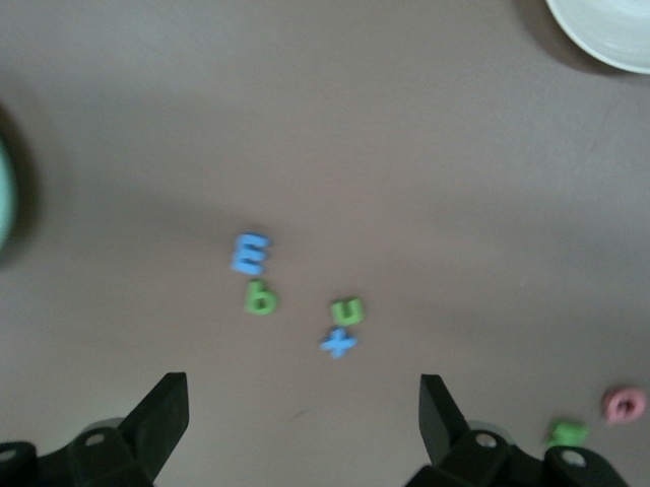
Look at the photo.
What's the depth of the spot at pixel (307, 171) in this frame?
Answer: 33.5 centimetres
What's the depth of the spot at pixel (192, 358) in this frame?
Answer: 40.0 centimetres
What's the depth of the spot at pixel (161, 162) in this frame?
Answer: 34.1 centimetres
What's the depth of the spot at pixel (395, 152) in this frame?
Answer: 32.5 centimetres
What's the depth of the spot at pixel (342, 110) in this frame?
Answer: 31.8 centimetres
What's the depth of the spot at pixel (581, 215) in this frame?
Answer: 32.9 centimetres
